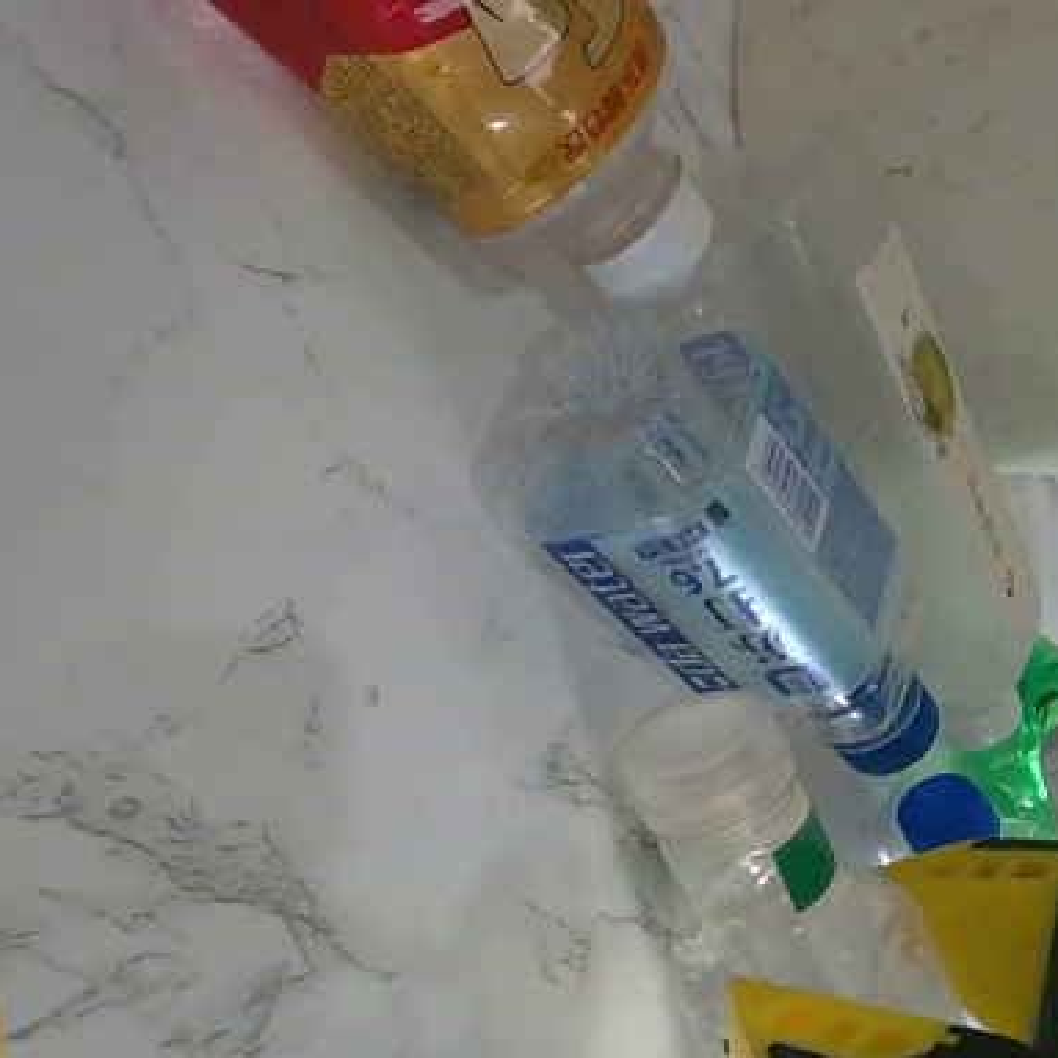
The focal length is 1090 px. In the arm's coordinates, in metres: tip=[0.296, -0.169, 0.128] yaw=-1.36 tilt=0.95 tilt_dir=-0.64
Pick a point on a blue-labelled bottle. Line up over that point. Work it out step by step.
Blue-labelled bottle: pixel (747, 567)
Spot straight below the gripper: (15, 860)
Error right in the picture ≈ 0.128 m
Error up in the picture ≈ 0.055 m
Picture right, in the arm's axes = (cos(yaw), sin(yaw)) = (cos(-1.36), sin(-1.36)) = (0.209, -0.978)
Picture up, in the arm's axes = (-sin(yaw), cos(yaw)) = (0.978, 0.209)
Move = error right × picture right + error up × picture up = 0.128 × (0.209, -0.978) + 0.055 × (0.978, 0.209) = (0.081, -0.114) m
Target = tip + move = (0.296, -0.169) + (0.081, -0.114) = (0.377, -0.283) m
Length of the move = √(0.081² + (-0.114)²) = 0.140 m
Lined up to begin with (within 0.02 m)? 0.140 ≥ 0.02, so no
